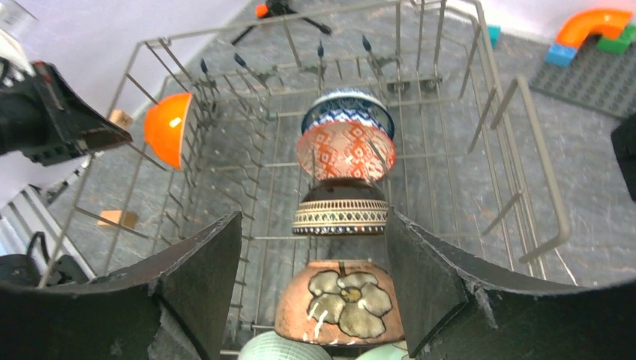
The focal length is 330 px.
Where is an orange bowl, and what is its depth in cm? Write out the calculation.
Pixel: (169, 116)
Opposite edges: (164, 161), (172, 95)
Size in the image = √((172 - 164)² + (161 - 95)²) = 66 px
Real size ≈ 9.2 cm
Distance = focal length · real size / size in the image = 330 · 9.2 / 66 = 46.0 cm
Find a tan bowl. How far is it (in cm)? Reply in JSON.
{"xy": [338, 311], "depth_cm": 26.1}
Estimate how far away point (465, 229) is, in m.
0.408
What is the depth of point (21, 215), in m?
0.604
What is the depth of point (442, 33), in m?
0.554
